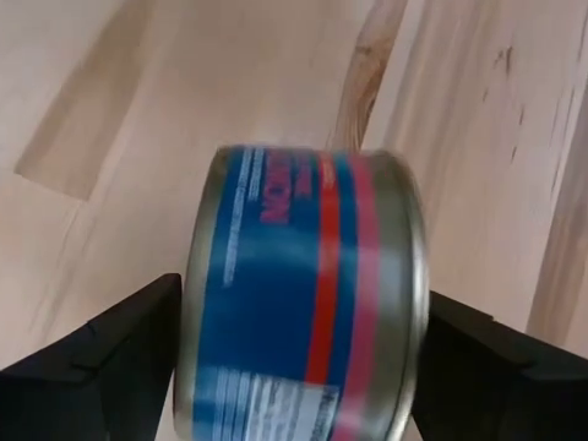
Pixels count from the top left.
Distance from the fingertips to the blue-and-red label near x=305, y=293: thirty-seven millimetres.
